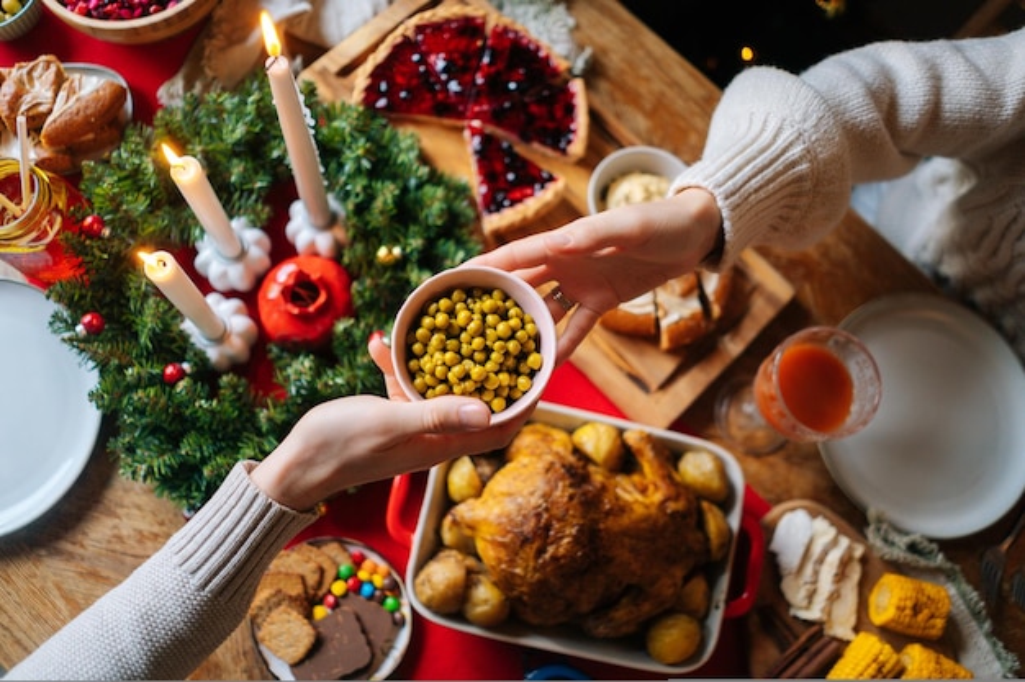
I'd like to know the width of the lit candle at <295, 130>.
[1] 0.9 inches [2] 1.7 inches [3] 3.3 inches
1
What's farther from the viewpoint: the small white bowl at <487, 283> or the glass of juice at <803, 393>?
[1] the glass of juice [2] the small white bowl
1
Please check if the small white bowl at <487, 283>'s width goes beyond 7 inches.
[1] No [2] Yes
1
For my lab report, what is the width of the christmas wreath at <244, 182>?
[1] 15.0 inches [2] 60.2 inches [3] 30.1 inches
1
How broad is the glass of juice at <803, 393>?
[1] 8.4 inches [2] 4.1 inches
2
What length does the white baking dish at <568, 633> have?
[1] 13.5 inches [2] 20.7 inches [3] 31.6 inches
1
